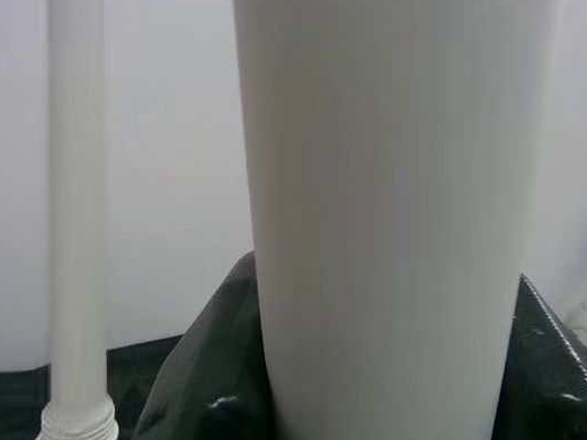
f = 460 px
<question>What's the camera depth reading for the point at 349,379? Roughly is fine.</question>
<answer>5 cm, roughly.</answer>
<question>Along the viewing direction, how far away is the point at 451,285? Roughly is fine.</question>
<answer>Estimated at 5 cm.</answer>
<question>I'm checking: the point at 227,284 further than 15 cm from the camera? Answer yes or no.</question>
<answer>no</answer>
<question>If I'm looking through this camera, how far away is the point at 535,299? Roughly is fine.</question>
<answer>About 6 cm.</answer>
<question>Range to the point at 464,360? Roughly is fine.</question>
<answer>Roughly 5 cm.</answer>
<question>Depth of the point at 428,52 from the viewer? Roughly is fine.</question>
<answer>It's 5 cm away.</answer>
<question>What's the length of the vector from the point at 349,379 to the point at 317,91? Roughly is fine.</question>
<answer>It comes to 3 cm.</answer>
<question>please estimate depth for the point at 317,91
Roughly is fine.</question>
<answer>It's roughly 5 cm from the lens.</answer>
